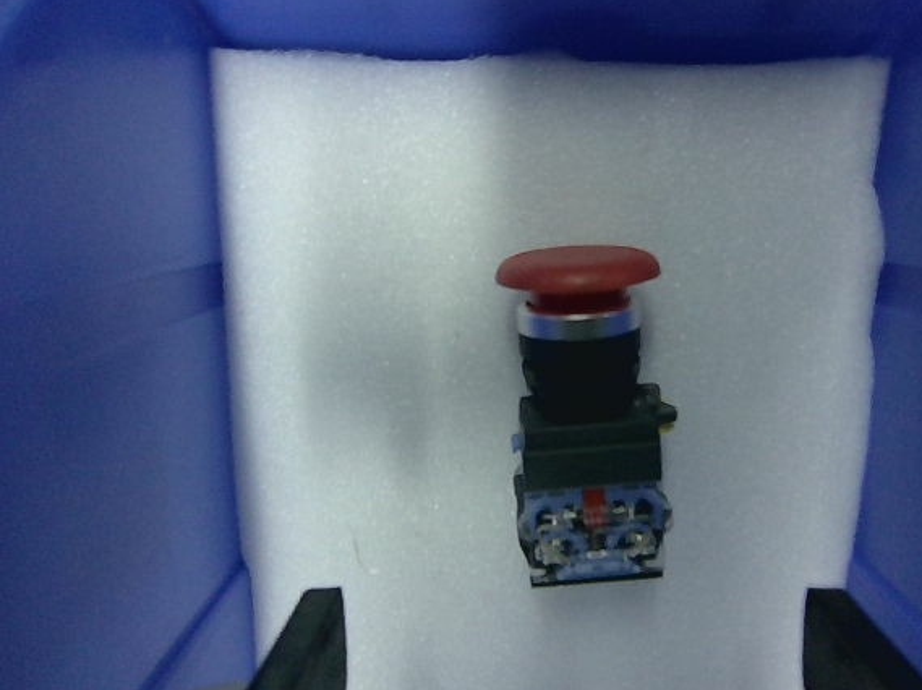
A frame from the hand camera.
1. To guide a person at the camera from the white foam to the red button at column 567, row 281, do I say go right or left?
right
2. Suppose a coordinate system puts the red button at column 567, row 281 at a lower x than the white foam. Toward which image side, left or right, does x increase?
left
